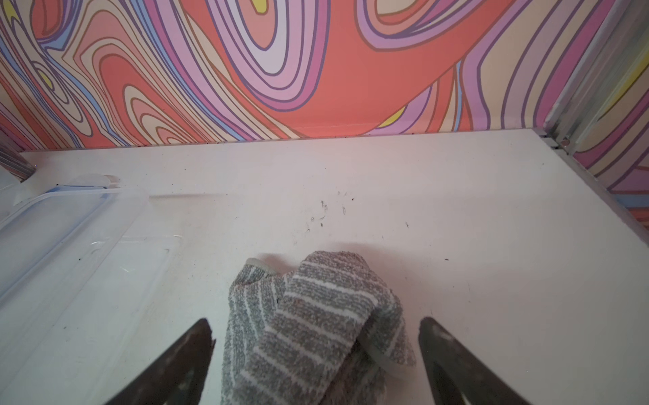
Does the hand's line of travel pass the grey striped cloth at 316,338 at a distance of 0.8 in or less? No
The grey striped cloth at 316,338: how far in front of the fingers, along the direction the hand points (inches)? 0.9 in
